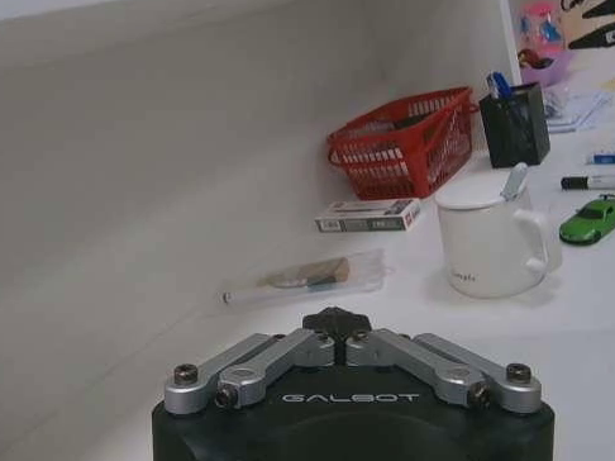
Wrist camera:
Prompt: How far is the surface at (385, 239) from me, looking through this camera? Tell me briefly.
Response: The camera sees the surface at (385, 239) at a depth of 657 millimeters.

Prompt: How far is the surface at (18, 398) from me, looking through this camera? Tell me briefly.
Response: The camera sees the surface at (18, 398) at a depth of 491 millimeters.

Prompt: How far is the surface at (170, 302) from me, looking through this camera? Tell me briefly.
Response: The camera sees the surface at (170, 302) at a depth of 611 millimeters.

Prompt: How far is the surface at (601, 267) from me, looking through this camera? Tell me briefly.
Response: The camera sees the surface at (601, 267) at a depth of 454 millimeters.

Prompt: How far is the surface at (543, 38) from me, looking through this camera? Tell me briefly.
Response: The camera sees the surface at (543, 38) at a depth of 1434 millimeters.

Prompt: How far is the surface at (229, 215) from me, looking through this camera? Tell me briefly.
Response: The camera sees the surface at (229, 215) at a depth of 676 millimeters.

